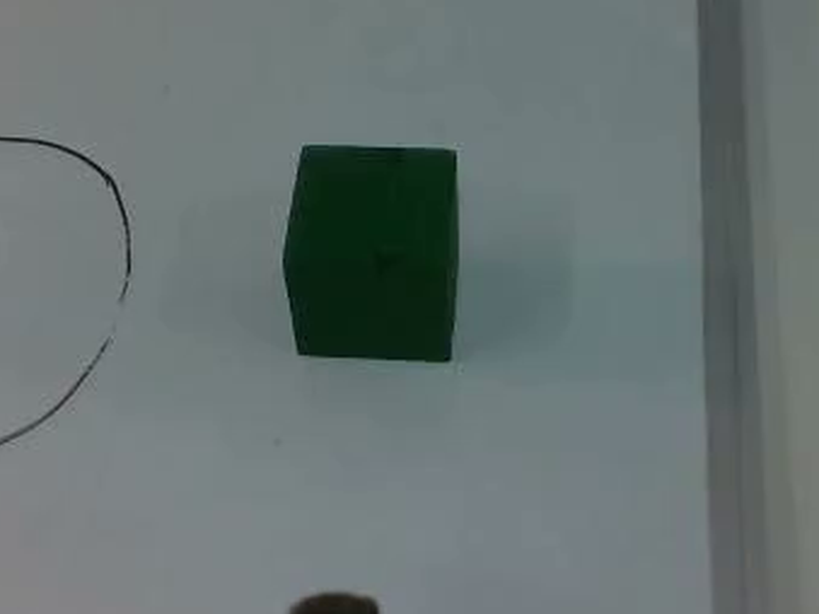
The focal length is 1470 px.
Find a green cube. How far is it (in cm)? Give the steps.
Location: (373, 211)
Endpoints: (366, 356), (375, 148)
Size in pixels = √((375 - 366)² + (356 - 148)²) = 208 px
True size ≈ 6.5 cm
Distance from the camera = focal length × true size / size in pixels = 1470 × 6.5 / 208 = 45.9 cm
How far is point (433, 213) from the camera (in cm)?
43.3
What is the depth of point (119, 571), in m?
0.423
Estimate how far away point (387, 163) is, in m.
0.448
